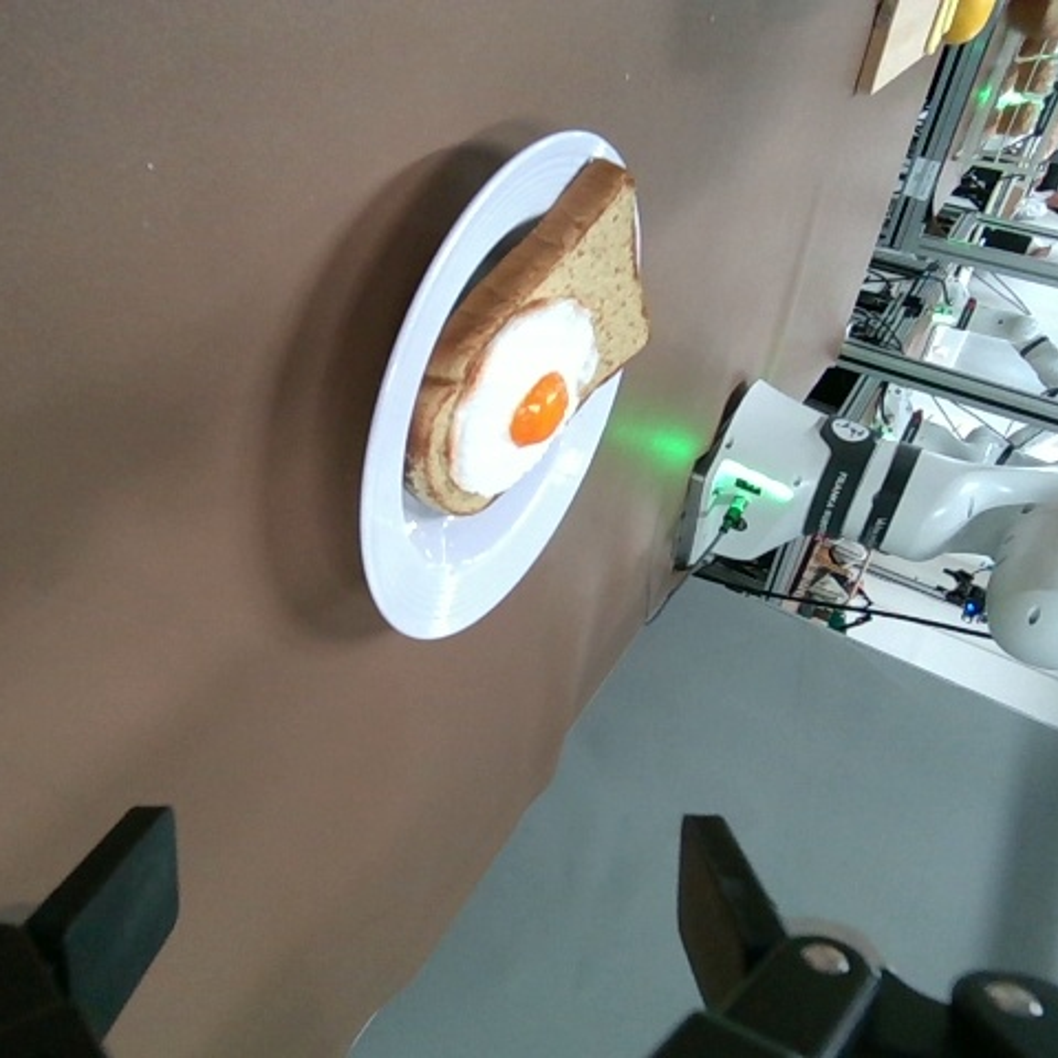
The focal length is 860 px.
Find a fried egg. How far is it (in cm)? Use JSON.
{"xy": [536, 369], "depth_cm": 34.8}
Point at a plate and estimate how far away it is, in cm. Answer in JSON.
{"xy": [439, 571], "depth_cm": 38.3}
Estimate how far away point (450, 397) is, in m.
0.326
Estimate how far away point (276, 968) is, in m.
0.454
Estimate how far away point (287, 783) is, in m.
0.389
